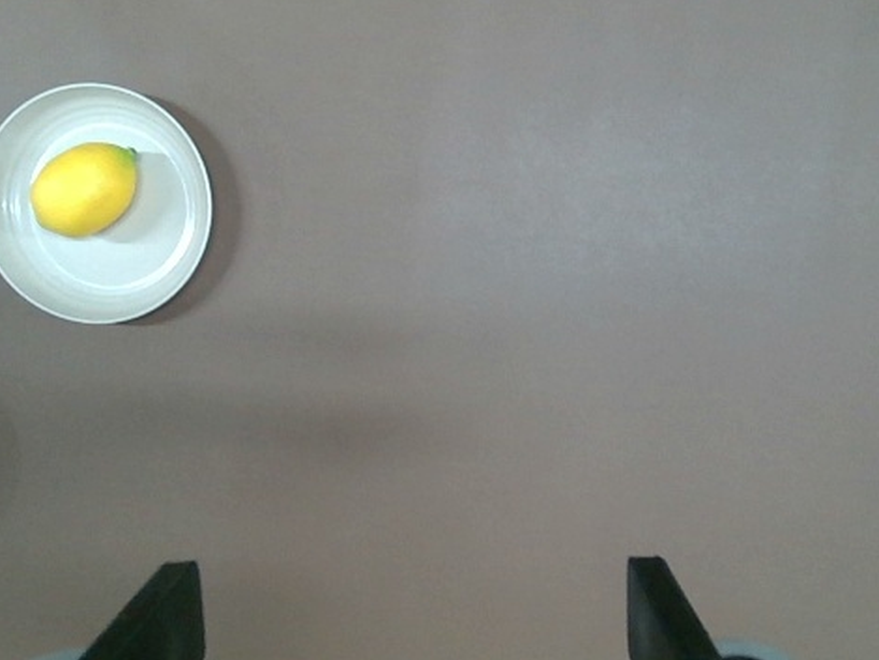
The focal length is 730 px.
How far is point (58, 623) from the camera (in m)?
0.650
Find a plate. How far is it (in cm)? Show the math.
Location: (109, 275)
Endpoints: (94, 83), (94, 322)
Span in pixels = 322 - 83 = 239 px
True span ≈ 19.8 cm
Depth = focal length · true span / span in pixels = 730 · 19.8 / 239 = 60.5 cm
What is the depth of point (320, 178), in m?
0.609
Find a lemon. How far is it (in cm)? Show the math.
Location: (83, 189)
Endpoints: (30, 189), (135, 189)
Span in pixels = 135 - 30 = 105 px
True span ≈ 7.9 cm
Depth = focal length · true span / span in pixels = 730 · 7.9 / 105 = 54.9 cm
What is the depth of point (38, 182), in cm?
57.6
